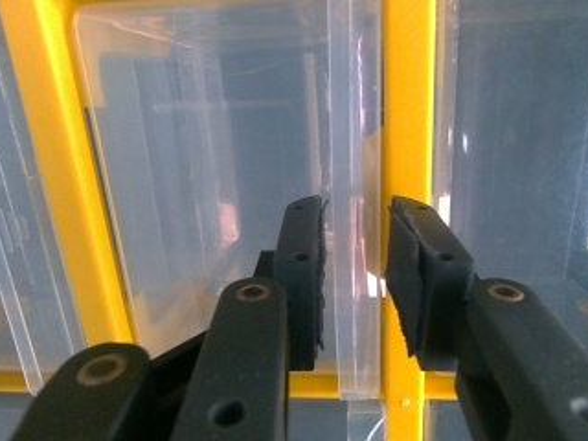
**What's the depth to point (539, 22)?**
It's about 15.3 centimetres away.

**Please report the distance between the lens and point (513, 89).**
Point (513, 89) sits about 16.1 centimetres away.

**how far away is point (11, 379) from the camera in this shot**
Close to 14.5 centimetres.

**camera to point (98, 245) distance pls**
12.3 centimetres or so.

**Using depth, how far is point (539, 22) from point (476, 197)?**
It's about 7.5 centimetres.

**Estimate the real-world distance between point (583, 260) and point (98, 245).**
Around 20.0 centimetres, point to point.

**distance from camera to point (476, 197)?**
Somewhere near 17.6 centimetres.

